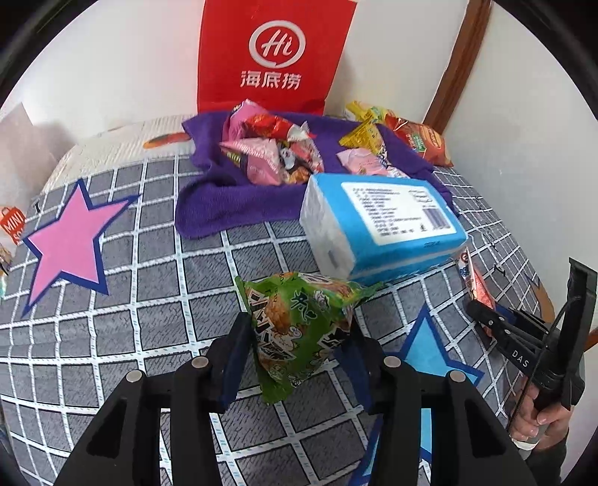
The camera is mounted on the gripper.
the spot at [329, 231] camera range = 16.6 centimeters
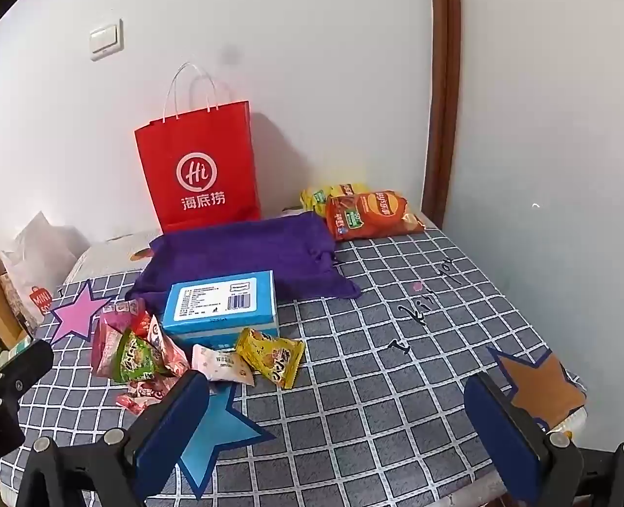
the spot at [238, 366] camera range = 33.7 centimeters
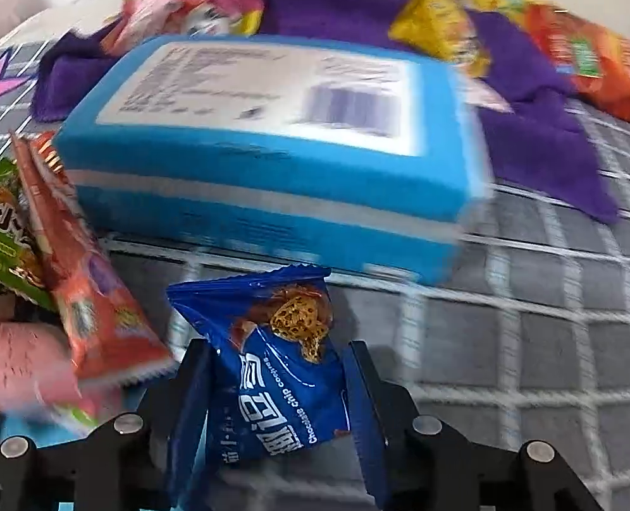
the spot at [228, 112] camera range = 12.5 centimeters
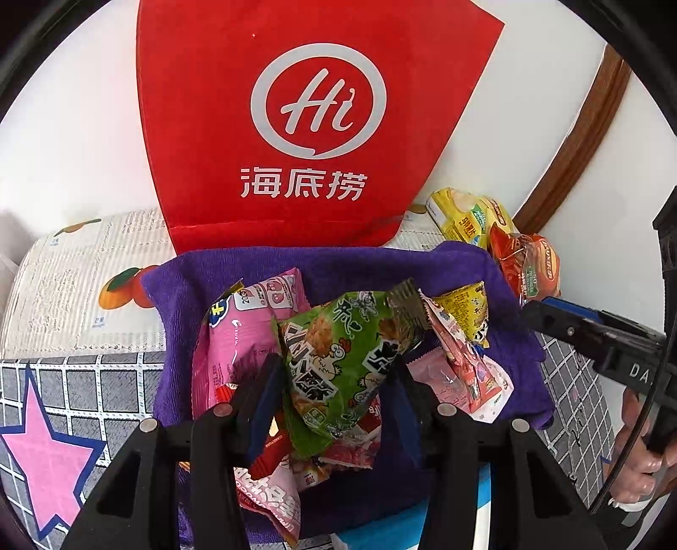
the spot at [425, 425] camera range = 6.8 centimeters
